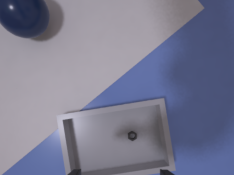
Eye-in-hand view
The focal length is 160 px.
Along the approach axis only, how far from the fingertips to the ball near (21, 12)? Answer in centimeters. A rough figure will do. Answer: That'd be 5 cm.
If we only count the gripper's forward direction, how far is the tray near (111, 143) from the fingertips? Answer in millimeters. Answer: It's 100 mm.
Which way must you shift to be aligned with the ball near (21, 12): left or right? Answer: From what I can see, left.
